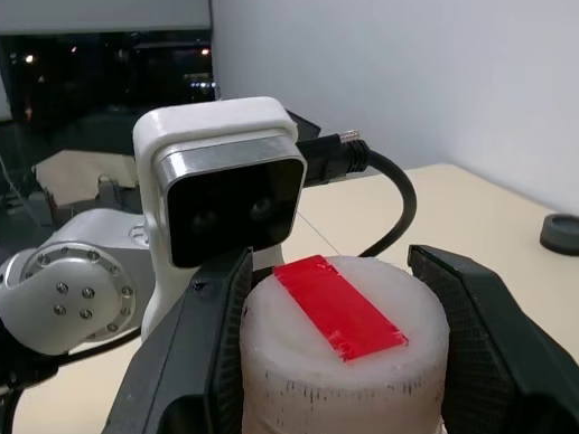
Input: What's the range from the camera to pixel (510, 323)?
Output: Around 6.6 cm
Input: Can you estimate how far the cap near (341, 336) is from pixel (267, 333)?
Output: Around 1.3 cm
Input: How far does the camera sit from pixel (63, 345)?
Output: Around 21.2 cm
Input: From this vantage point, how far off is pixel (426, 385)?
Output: Around 7.0 cm
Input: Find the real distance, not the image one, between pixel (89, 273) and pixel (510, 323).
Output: Around 18.1 cm
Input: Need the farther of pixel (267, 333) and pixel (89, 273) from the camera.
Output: Pixel (89, 273)
